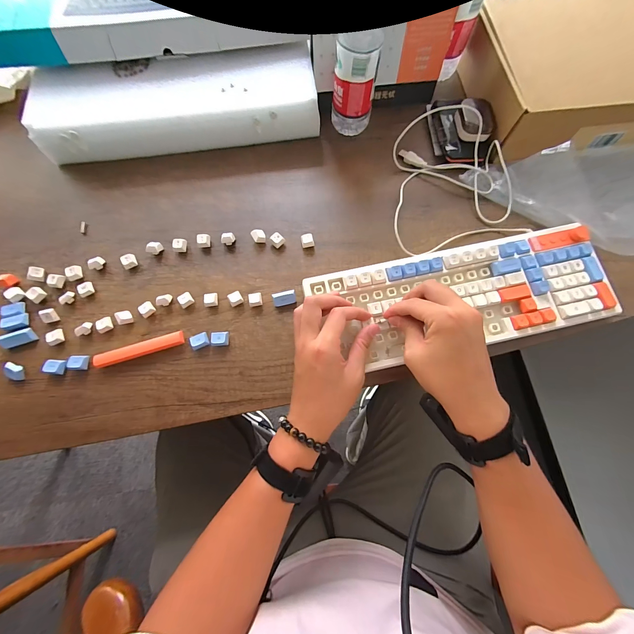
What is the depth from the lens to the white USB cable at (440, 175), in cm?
44.0
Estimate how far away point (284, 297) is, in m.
0.390
